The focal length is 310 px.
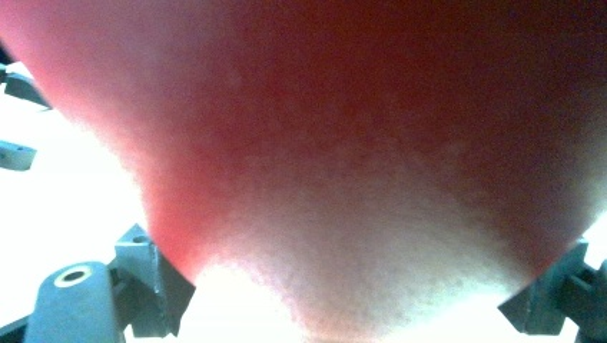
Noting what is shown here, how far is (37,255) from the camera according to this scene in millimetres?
205

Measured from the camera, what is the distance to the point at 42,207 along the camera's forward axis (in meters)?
0.24

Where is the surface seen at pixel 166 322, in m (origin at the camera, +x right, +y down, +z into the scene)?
(-0.033, 0.037, 0.075)

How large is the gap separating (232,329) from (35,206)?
0.19 meters

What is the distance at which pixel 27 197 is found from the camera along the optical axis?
24.6 cm

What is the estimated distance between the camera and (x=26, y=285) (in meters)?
0.19

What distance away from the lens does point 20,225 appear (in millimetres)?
224

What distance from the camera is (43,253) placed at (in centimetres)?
20.6

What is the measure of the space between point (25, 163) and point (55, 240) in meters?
0.09

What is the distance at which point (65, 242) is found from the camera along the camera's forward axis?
0.21m

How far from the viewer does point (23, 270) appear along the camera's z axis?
196 mm

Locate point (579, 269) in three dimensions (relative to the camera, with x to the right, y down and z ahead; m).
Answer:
(0.060, 0.021, 0.067)

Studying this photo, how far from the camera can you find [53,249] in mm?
209

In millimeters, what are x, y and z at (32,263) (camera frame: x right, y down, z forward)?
(-176, 60, 200)
